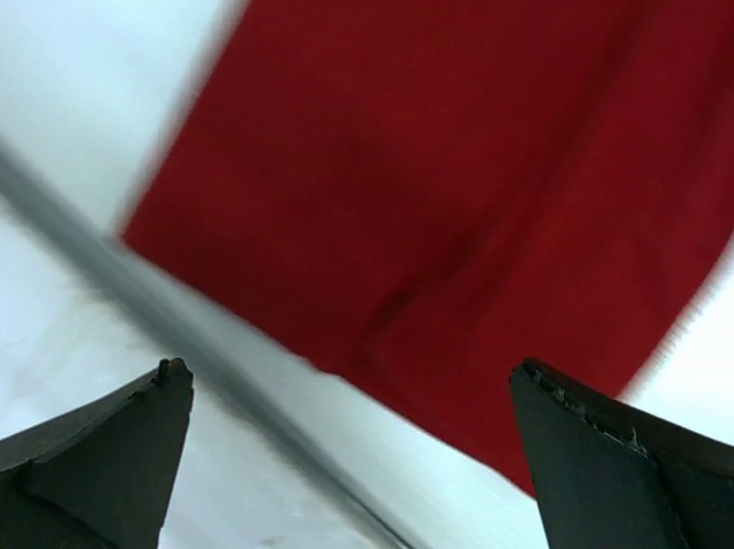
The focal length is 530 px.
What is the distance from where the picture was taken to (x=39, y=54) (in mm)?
255

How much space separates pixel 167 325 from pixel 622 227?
226mm

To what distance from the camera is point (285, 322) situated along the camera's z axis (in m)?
0.255

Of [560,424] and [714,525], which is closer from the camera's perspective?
[714,525]

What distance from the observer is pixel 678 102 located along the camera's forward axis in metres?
0.216

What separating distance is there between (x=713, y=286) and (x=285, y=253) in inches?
7.61

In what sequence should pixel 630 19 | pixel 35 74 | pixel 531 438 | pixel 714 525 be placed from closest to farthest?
1. pixel 714 525
2. pixel 531 438
3. pixel 630 19
4. pixel 35 74

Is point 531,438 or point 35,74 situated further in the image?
point 35,74

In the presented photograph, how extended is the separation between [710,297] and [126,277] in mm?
280

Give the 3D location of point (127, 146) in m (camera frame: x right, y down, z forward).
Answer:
(-0.119, -0.064, 0.257)

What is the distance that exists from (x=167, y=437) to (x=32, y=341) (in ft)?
0.674

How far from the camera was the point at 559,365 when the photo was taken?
24.0cm

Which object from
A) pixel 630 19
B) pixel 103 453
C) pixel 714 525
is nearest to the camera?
pixel 714 525

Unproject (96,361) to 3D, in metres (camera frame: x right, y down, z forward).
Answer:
(-0.146, 0.047, 0.275)

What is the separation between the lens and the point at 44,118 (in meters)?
0.260

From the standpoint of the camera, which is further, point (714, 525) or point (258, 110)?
point (258, 110)

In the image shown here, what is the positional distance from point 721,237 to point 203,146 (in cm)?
23.5

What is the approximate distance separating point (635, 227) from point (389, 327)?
0.116m

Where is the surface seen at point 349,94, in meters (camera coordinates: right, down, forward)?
(-0.008, -0.081, 0.237)

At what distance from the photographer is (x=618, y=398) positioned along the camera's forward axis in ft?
0.790

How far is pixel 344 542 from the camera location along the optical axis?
27.3 centimetres

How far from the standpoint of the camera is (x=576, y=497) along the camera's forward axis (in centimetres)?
10.4

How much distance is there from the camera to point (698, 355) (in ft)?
0.772
